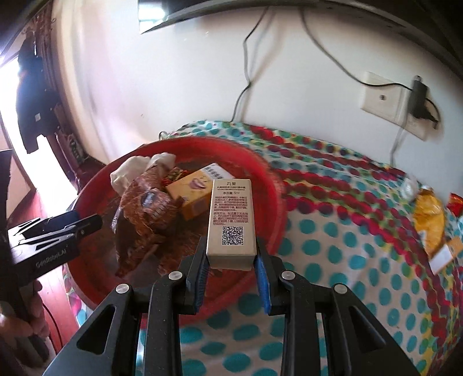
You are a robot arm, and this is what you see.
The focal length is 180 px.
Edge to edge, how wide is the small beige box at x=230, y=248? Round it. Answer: 3 centimetres
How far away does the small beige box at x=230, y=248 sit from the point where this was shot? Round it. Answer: 10 centimetres
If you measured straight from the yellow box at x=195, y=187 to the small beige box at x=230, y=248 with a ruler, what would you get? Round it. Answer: 15 centimetres
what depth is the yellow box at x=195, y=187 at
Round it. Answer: 23 centimetres
